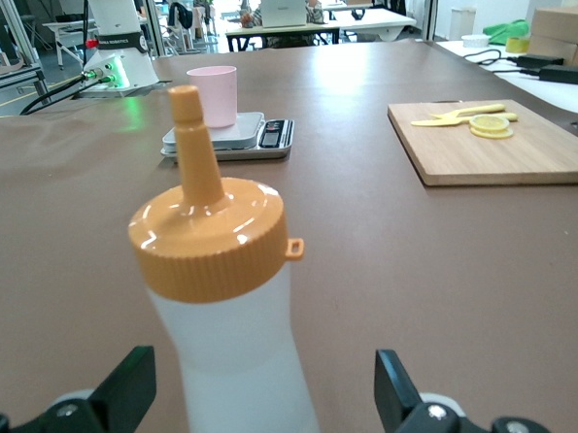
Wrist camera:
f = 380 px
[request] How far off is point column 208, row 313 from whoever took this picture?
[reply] Roughly 11.7 centimeters
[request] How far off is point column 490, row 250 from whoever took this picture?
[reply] Roughly 34.7 centimeters
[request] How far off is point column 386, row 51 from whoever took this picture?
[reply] Roughly 139.8 centimeters
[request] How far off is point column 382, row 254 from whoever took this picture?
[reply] Roughly 35.4 centimeters
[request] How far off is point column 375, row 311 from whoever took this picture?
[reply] Roughly 29.3 centimeters
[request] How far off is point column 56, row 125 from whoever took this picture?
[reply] Roughly 81.9 centimeters
